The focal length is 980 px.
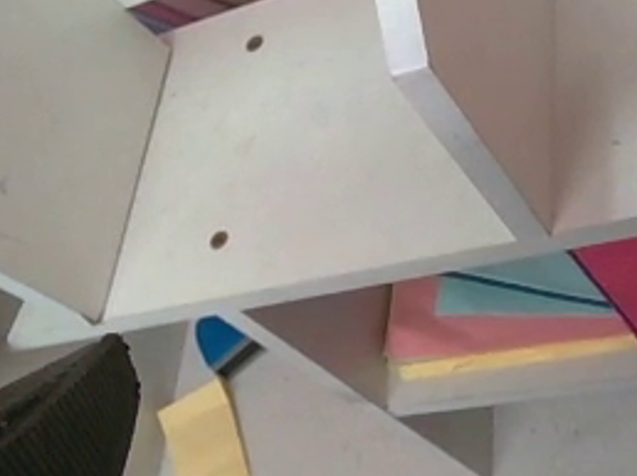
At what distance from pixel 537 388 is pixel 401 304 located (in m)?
0.076

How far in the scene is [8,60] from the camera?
0.381 metres

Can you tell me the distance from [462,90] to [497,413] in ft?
1.136

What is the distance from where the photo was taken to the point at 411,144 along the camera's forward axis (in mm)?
347

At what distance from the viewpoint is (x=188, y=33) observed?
45.3 cm

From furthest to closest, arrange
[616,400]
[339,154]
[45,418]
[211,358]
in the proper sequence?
[211,358] > [616,400] > [339,154] > [45,418]

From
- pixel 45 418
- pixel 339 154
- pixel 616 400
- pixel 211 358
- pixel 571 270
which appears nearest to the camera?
pixel 45 418

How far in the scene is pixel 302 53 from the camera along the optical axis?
0.404 meters

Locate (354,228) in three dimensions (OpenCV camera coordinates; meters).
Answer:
(0.013, -0.003, 0.344)

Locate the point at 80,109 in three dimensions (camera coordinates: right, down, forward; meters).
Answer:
(-0.093, -0.051, 0.406)

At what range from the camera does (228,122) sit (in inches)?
16.08

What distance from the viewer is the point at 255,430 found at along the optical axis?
2.133 feet

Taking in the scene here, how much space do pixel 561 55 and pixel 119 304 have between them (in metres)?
0.193

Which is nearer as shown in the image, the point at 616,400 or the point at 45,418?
the point at 45,418

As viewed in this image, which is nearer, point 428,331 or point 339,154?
point 339,154

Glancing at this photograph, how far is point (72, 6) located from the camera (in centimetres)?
41.2

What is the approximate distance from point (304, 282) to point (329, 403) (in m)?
0.297

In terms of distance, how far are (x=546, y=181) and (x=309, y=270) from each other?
0.092 m

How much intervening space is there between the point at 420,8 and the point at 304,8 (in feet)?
0.619

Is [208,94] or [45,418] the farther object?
[208,94]

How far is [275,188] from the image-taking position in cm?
37.6

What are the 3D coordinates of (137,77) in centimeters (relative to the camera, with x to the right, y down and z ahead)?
(-7.6, -6.9, 43.4)

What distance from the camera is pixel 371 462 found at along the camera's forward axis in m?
0.590
